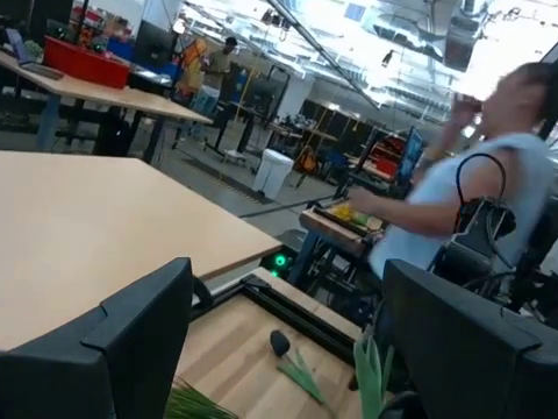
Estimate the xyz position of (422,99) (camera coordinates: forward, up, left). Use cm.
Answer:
(518.2, 148.2, -192.9)

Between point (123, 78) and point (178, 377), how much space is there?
3148 millimetres

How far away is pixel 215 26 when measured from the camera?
549.9 centimetres

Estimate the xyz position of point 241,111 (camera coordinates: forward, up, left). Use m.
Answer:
(5.755, 1.504, 0.586)

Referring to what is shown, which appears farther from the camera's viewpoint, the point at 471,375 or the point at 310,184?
the point at 310,184

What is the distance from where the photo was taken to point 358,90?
540.7 centimetres

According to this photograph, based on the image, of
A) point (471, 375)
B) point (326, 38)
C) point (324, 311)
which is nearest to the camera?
point (471, 375)

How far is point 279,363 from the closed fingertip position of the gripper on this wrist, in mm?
634

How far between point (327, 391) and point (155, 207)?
0.73 meters

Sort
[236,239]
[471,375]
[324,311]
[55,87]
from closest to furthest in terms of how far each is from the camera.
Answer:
[471,375]
[324,311]
[236,239]
[55,87]

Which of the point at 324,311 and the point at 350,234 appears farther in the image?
the point at 350,234

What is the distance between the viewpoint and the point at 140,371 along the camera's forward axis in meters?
0.07

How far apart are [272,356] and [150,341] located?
675 millimetres

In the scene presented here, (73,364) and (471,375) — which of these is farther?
(471,375)

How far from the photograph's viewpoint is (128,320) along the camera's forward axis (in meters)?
0.07

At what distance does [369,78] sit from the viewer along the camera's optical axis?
5.33 metres

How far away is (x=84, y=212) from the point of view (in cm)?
92.0

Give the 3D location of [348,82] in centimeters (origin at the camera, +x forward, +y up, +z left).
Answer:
(541.7, 181.0, -97.5)

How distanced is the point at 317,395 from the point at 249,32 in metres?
5.71

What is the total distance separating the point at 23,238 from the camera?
721 millimetres

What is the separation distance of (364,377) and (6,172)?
98.7cm

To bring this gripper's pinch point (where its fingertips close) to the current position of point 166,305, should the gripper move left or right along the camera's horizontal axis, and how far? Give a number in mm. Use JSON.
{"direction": "left", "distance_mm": 29}

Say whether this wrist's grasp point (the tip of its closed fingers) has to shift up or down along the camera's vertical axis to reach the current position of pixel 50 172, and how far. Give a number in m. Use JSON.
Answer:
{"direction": "up", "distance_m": 0.127}

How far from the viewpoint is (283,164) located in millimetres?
5088

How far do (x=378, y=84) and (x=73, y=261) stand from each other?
207.13 inches

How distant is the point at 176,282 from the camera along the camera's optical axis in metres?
0.09

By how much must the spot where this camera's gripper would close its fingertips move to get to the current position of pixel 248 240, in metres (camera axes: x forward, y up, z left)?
(1.081, -0.077, 0.103)
